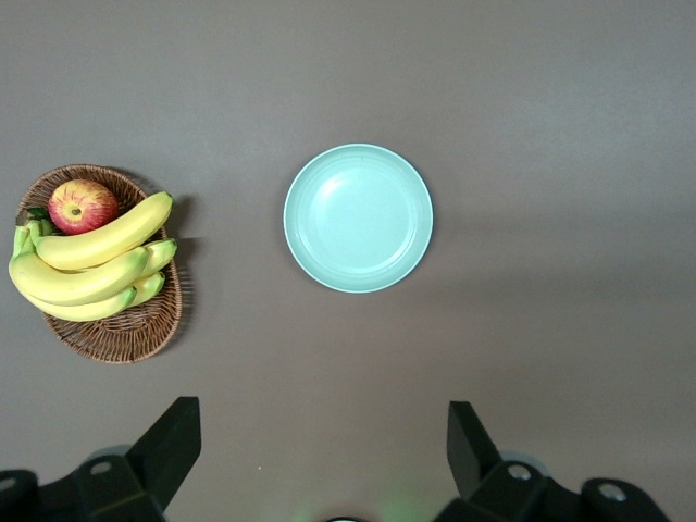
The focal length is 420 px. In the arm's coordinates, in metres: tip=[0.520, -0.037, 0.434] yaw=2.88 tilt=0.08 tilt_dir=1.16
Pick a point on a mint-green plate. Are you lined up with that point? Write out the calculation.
Mint-green plate: at (358, 218)
Where the gripper would land: (347, 260)
Offset right in the image ≈ 0.016 m
Offset up in the image ≈ 0.058 m
Image right, in the arm's axes = (cos(yaw), sin(yaw)) = (cos(2.88), sin(2.88)) = (-0.966, 0.259)
Image up, in the arm's axes = (-sin(yaw), cos(yaw)) = (-0.259, -0.966)
Move = offset right * image right + offset up * image up = 0.016 * (-0.966, 0.259) + 0.058 * (-0.259, -0.966) = (-0.030, -0.052) m
Target = tip + move = (0.520, -0.037) + (-0.030, -0.052) = (0.490, -0.089) m
Distance to move = sqrt((-0.030)^2 + (-0.052)^2) = 0.060 m
Lined up (within 0.02 m)? 0.060 >= 0.02, so no
